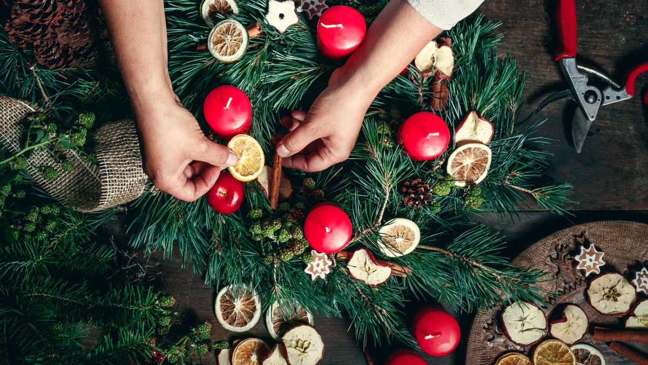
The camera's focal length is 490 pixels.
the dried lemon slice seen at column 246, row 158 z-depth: 517 millimetres.
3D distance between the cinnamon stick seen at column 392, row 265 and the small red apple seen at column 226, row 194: 204 millimetres.
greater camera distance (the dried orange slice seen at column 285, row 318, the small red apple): The dried orange slice.
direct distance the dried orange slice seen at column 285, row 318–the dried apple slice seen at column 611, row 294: 410 millimetres.
